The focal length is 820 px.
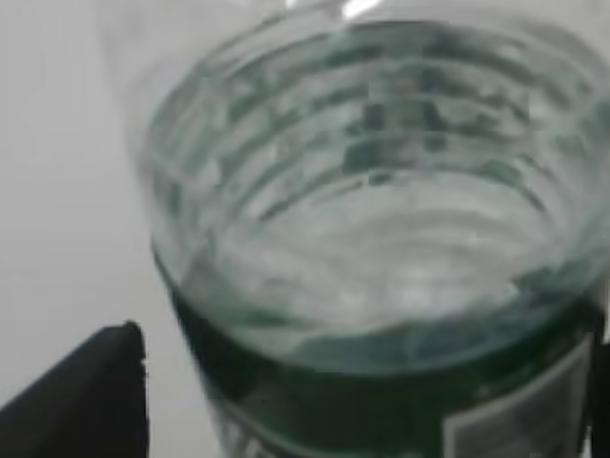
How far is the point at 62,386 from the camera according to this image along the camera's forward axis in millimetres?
101

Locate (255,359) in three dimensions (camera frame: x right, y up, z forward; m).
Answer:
(-0.005, -0.014, 0.088)

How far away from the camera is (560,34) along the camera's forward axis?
10.33 inches

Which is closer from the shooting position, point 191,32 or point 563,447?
point 563,447

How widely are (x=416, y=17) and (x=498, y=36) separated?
0.100 feet

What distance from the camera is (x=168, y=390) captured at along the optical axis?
0.186 m

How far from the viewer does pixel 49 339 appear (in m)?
0.201

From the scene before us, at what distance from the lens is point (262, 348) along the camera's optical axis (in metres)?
0.086

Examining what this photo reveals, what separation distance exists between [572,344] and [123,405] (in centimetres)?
5.7

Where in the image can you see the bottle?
[386, 314]

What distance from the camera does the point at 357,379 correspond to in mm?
83

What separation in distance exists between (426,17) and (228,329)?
21.2 cm

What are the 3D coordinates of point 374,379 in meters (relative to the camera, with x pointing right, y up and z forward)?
(0.007, -0.015, 0.083)

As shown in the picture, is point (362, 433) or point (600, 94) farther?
point (600, 94)

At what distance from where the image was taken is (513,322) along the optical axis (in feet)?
0.270

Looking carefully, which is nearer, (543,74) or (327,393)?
(327,393)

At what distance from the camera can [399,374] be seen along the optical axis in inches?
3.25
